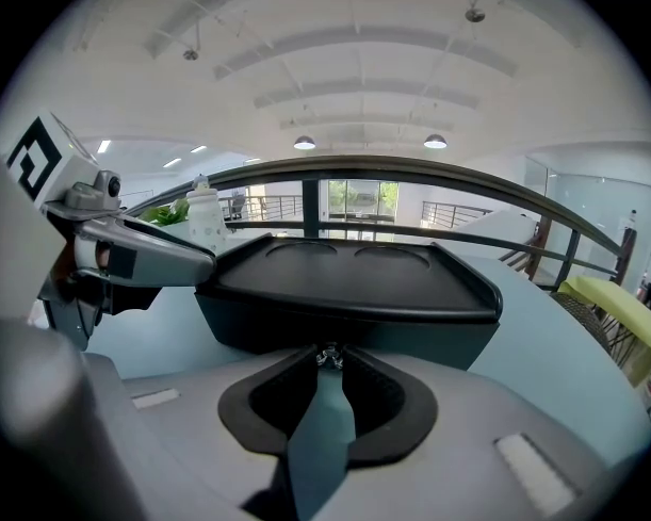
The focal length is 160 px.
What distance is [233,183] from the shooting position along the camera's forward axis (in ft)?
2.059

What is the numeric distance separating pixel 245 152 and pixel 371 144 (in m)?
4.410

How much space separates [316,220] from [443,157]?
623.7 centimetres

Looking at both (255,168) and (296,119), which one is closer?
(255,168)

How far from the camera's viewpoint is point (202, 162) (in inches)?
189.59

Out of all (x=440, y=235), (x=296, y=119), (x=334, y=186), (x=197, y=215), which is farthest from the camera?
(x=334, y=186)

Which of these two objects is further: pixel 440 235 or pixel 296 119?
pixel 296 119

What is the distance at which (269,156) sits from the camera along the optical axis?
15.443 ft

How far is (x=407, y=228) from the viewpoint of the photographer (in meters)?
0.546

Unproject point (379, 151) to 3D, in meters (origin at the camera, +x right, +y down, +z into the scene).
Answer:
(2.114, -4.299, 5.522)

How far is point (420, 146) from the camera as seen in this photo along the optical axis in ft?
15.713

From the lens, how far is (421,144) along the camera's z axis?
461.8cm

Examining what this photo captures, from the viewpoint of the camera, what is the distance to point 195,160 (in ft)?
15.252

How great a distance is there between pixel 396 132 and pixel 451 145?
178.1 centimetres

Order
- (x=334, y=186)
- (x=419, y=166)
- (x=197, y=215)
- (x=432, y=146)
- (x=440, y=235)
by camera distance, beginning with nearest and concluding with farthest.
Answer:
(x=197, y=215) < (x=419, y=166) < (x=440, y=235) < (x=432, y=146) < (x=334, y=186)

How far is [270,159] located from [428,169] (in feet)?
19.142

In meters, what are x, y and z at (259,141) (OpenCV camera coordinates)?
(-1.995, -3.593, 4.071)

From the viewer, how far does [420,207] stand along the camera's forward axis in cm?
620.9

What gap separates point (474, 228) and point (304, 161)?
2.176 m

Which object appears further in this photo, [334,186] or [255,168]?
[334,186]

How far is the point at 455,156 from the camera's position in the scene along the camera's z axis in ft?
11.476

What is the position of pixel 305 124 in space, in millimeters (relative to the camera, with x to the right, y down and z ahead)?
(-660, -4330, 4263)

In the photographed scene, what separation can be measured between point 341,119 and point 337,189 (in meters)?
3.404
